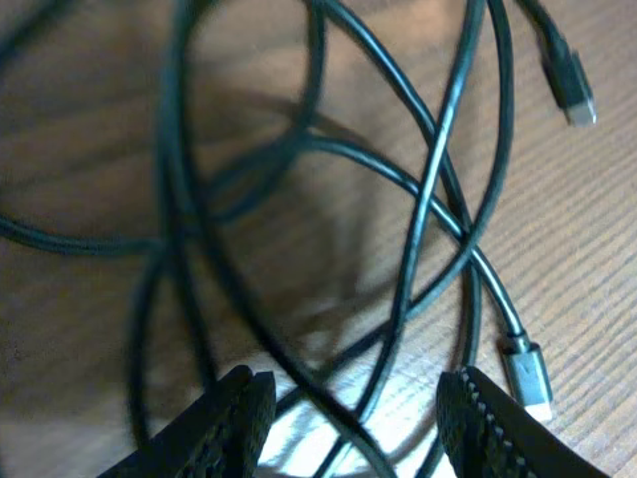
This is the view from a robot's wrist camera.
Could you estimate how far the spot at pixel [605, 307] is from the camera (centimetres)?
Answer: 15.3 centimetres
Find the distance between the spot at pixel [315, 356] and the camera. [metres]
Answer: 0.131 metres
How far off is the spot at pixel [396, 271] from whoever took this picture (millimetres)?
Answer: 137 millimetres
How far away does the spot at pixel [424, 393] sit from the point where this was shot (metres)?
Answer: 0.138 metres
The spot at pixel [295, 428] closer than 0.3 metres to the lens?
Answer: yes
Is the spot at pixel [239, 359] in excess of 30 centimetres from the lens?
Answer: no
